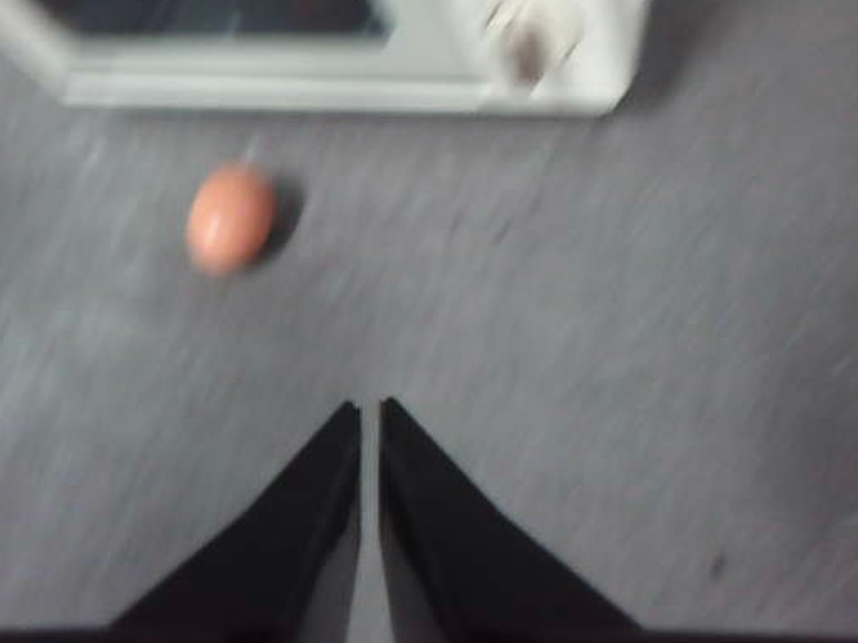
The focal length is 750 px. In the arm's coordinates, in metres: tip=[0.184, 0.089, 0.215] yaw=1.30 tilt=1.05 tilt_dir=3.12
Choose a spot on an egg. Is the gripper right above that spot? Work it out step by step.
Egg: at (227, 220)
Going straight down, the gripper lands at: (589, 625)
Gap right in the image ≈ -0.141 m
Gap up in the image ≈ 0.186 m
Image right, in the arm's axes = (cos(yaw), sin(yaw)) = (cos(1.30), sin(1.30)) = (0.267, 0.964)
Image up, in the arm's axes = (-sin(yaw), cos(yaw)) = (-0.964, 0.267)
Move = gap right × image right + gap up × image up = -0.141 × (0.267, 0.964) + 0.186 × (-0.964, 0.267) = (-0.217, -0.086) m
New position = tip + move = (0.184, 0.089) + (-0.217, -0.086) = (-0.033, 0.003) m
Length of the move = √((-0.217)² + (-0.086)²) = 0.233 m
Lined up (within 0.02 m)? 0.233 ≥ 0.02, so no
